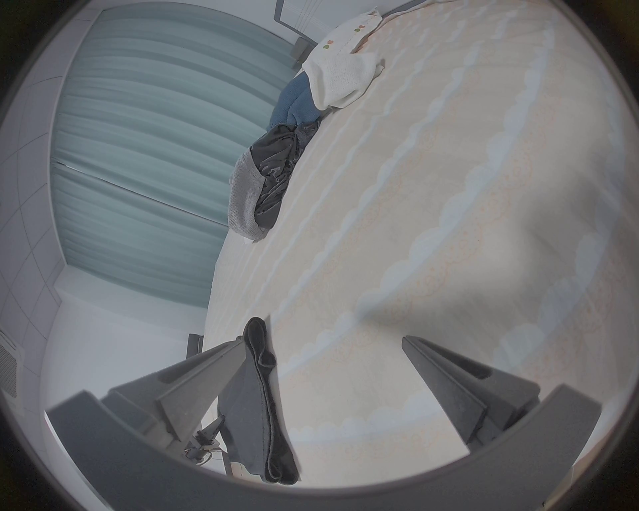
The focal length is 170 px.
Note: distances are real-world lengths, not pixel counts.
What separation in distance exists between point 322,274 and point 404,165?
12.8 centimetres

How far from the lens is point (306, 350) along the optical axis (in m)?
0.16

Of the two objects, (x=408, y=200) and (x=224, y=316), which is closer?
(x=408, y=200)

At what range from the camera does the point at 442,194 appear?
0.315 ft

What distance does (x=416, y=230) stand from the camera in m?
0.11

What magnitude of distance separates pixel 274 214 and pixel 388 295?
298 millimetres

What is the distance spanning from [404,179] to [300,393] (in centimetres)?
22.1

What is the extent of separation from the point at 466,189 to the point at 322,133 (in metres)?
0.31

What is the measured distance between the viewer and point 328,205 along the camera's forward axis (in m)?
0.20

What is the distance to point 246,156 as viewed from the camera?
1.079 ft

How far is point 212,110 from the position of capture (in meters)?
0.94

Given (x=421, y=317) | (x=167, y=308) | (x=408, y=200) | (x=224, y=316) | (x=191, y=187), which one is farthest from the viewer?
(x=167, y=308)

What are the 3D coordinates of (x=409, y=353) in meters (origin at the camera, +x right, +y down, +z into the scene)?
(0.050, 0.054, 0.082)

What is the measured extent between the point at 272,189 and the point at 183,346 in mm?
3042

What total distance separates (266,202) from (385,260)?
0.30 meters

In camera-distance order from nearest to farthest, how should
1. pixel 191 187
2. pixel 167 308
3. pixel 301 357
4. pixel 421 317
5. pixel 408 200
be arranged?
pixel 421 317, pixel 408 200, pixel 301 357, pixel 191 187, pixel 167 308

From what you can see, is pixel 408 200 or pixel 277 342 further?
pixel 277 342

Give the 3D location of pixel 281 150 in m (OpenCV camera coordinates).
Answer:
(-0.085, -0.237, 0.348)

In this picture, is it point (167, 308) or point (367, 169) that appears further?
point (167, 308)

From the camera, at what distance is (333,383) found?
12.2cm

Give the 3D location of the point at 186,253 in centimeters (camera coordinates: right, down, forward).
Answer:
(-150.9, -3.2, 167.6)

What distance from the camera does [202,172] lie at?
1234 millimetres

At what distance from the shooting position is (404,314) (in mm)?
98
